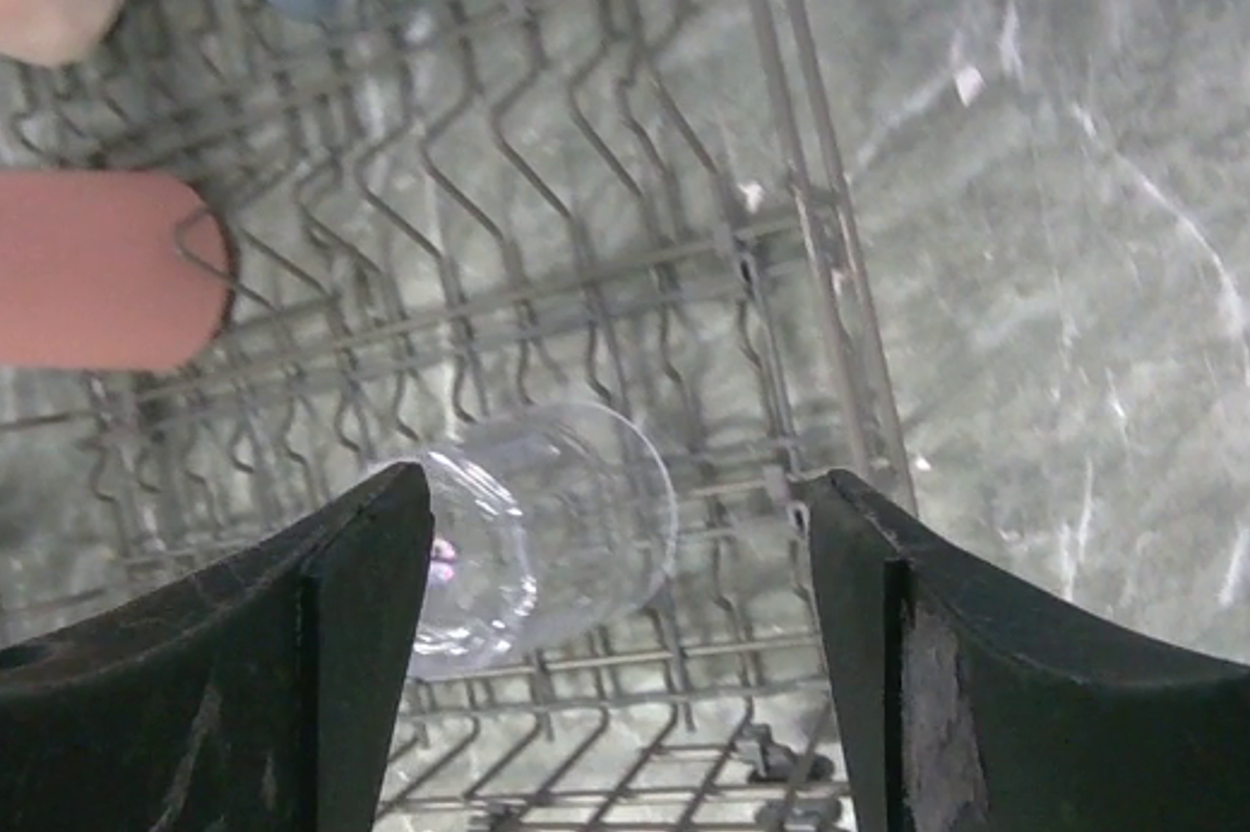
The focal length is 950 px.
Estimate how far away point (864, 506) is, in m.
0.123
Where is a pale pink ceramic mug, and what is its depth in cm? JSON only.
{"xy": [25, 268], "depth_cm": 32.5}
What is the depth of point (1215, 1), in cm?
27.3
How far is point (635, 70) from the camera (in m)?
0.338
